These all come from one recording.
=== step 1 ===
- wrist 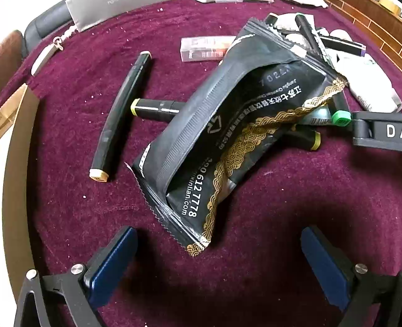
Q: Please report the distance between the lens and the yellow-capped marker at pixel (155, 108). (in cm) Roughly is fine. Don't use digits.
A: Fourteen centimetres.
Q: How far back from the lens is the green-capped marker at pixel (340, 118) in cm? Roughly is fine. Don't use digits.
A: Nine centimetres.
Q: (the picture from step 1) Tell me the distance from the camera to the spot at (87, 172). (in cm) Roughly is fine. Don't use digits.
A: Thirteen centimetres.
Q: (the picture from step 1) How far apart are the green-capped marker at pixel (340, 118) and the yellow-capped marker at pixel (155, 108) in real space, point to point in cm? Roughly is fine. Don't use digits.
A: Thirteen centimetres.
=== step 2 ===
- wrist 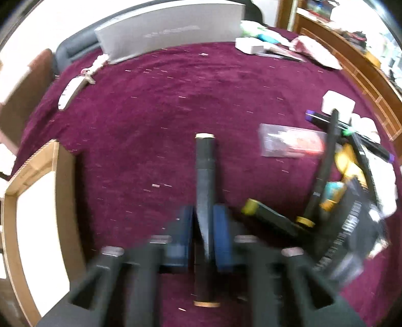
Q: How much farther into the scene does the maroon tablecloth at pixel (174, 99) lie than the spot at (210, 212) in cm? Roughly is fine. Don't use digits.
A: Seven centimetres.
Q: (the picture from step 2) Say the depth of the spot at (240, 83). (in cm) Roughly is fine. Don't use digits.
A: Nineteen centimetres.
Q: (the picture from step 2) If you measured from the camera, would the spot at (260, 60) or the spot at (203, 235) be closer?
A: The spot at (203, 235).
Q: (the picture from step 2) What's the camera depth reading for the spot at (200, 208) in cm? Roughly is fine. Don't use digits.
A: Eleven centimetres.
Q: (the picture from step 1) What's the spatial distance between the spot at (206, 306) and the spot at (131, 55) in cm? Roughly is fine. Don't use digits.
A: Twenty-six centimetres.
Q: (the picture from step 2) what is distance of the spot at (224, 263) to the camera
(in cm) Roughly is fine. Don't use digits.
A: Six centimetres.
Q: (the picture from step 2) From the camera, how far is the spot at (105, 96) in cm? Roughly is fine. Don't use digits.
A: Nineteen centimetres.
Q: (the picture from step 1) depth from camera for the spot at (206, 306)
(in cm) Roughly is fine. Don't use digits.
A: Nine centimetres.
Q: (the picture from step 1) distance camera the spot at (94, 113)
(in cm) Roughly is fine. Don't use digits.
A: Sixteen centimetres.
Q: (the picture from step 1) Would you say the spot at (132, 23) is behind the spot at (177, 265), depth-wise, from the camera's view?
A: Yes.
